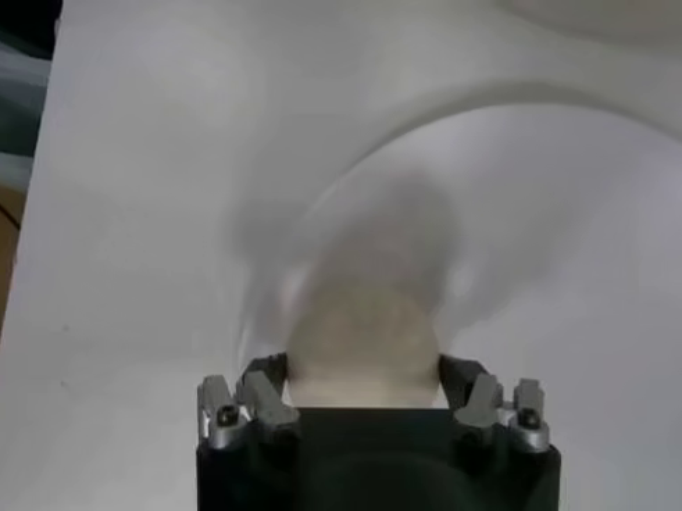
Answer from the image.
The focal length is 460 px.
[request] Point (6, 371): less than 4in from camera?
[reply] No
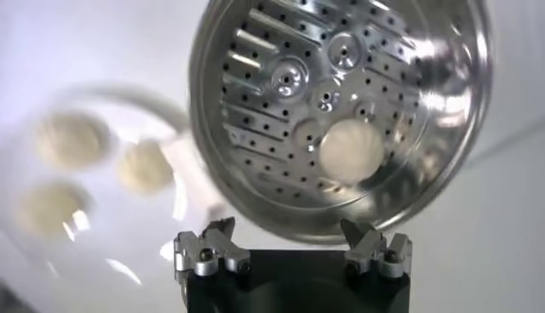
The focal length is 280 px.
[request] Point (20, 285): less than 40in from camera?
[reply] Yes
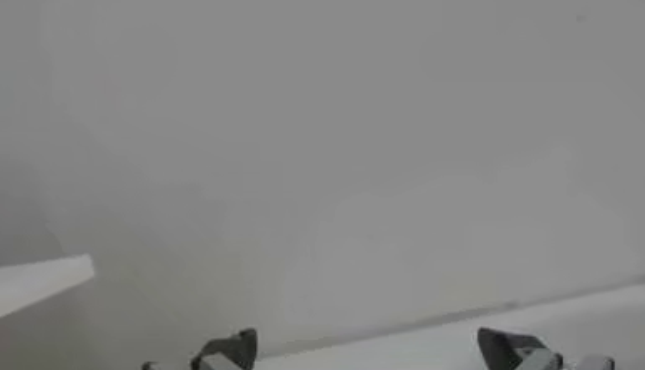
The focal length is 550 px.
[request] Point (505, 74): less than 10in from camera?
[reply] No
